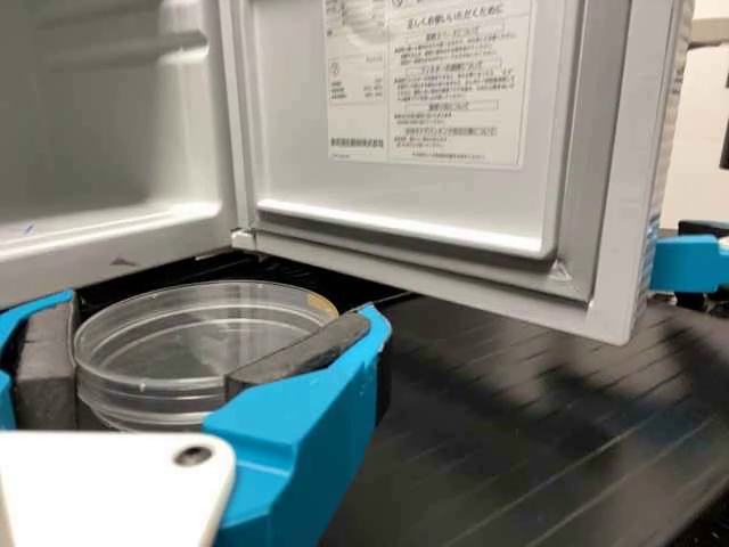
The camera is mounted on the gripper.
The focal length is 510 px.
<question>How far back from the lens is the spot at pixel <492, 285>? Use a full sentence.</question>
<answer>The spot at pixel <492, 285> lies at roughly 29.1 centimetres from the camera.</answer>
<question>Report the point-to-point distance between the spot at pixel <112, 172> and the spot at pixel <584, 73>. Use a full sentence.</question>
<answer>Measured in 3D, the distance from the spot at pixel <112, 172> to the spot at pixel <584, 73> is 46.4 centimetres.</answer>
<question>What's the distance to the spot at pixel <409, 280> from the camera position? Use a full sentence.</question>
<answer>From where the picture was taken, the spot at pixel <409, 280> is about 33.3 centimetres away.</answer>
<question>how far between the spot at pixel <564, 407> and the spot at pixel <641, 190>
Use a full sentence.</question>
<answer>The real-world distance between the spot at pixel <564, 407> and the spot at pixel <641, 190> is approximately 11.8 centimetres.</answer>
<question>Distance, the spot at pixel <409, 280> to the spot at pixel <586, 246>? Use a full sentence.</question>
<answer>The spot at pixel <409, 280> and the spot at pixel <586, 246> are 11.5 centimetres apart.</answer>
